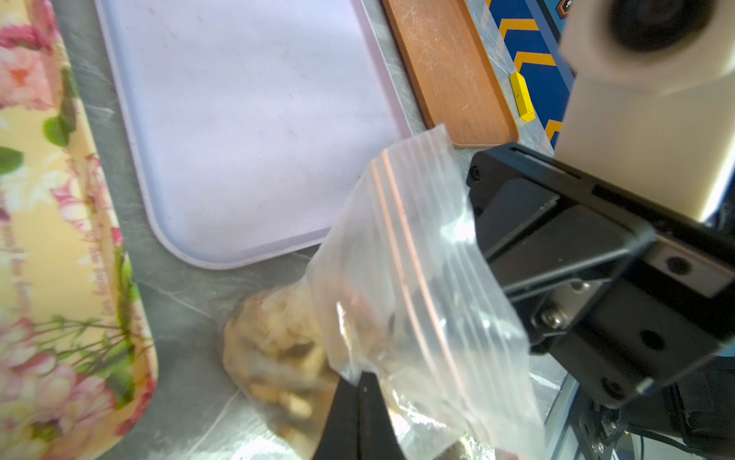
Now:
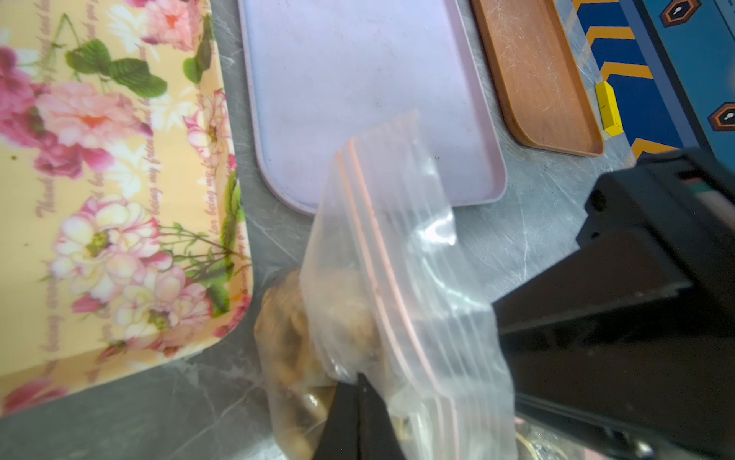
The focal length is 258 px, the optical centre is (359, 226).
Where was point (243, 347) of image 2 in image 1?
[160, 427]
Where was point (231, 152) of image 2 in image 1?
[114, 225]
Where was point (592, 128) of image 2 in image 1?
[508, 118]
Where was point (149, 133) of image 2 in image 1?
[5, 219]
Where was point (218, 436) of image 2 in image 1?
out of view
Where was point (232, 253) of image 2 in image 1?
[131, 334]
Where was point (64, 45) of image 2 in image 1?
out of view
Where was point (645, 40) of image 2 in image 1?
[547, 31]
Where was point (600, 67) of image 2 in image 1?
[513, 57]
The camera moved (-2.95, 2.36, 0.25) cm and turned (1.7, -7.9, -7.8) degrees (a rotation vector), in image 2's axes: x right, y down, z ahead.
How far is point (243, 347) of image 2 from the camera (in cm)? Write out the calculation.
Match in image 1: (160, 427)
Lens distortion: small, but non-square pixels can throw off triangulation
Estimated depth ≈ 12.6 cm
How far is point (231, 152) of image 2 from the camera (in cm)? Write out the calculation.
Match in image 1: (114, 225)
Lens distortion: small
Corrected for the turn = (114, 225) rotated by (-1.7, 7.9, 7.8) degrees = (176, 205)
Disparity in x = 176 - 231 = -55 px
Pixels from centre = 176 - 359 = -183 px
Depth = (focal length · move right - pixels from centre · move ahead) / disparity = (258 · (-2.95) - (-183) · 0.25) / (-55) = (-761.1 - (-45.75)) / (-55) = -715.35 / (-55) = 13.0 cm
